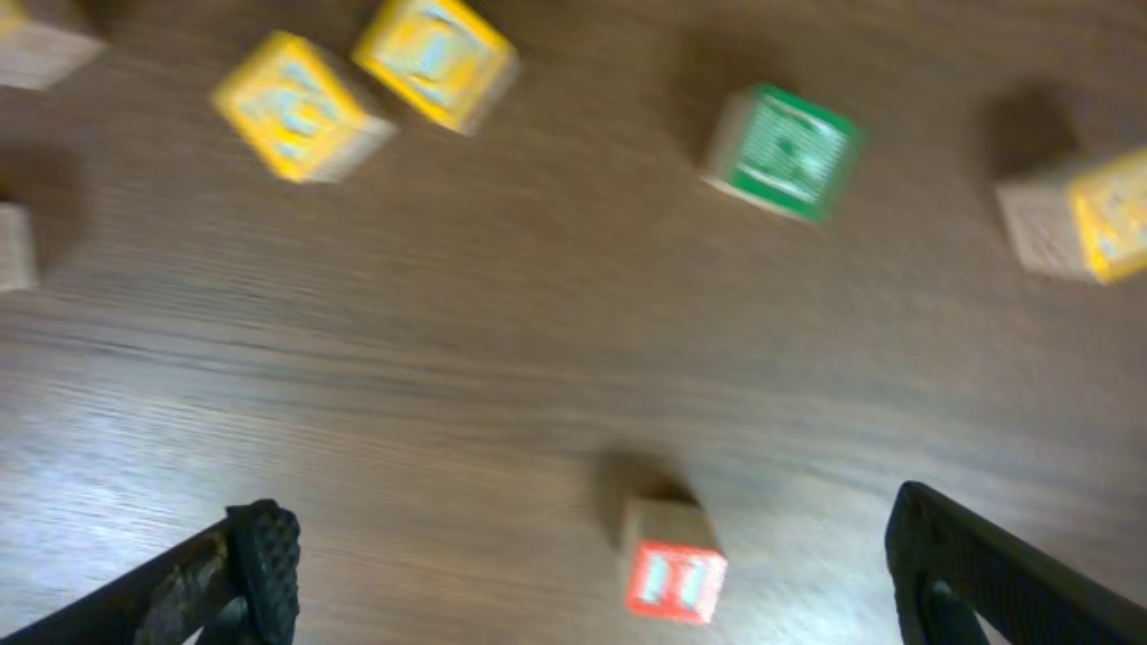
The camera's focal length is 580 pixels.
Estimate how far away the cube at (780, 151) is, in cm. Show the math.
Actual size ~ 3.2 cm
Opposite edges: (757, 205), (803, 101)
Size in pixels = sqrt((803 - 757)**2 + (205 - 101)**2) = 114 px
Depth = focal length * actual size / size in pixels = 580 * 3.2 / 114 = 16.3 cm
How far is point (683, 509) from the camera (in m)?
0.230
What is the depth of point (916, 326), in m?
0.217
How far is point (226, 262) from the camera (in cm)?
21.0
